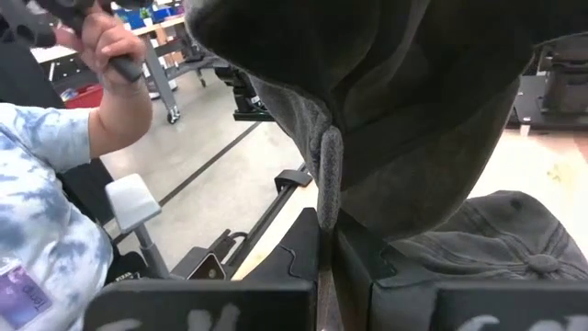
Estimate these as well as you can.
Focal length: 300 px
(1) How far does the camera sit from pixel [516, 230]? Roughly is fine.
Solution: about 251mm
(2) Range to pixel [78, 240]? Roughly is fine.
Solution: about 588mm
(3) Tell me the distance from the viewpoint to pixel [571, 286]. Roughly is fine.
Solution: about 36mm
(4) Length of the straight line joining pixel [516, 230] and pixel [525, 250]? Roughly is fine.
Solution: about 26mm
(5) distance from pixel [78, 240] to pixel [419, 189]? Roughly is fine.
Solution: about 681mm
(6) Say the depth of pixel [461, 290]. Roughly is fine.
Solution: about 35mm
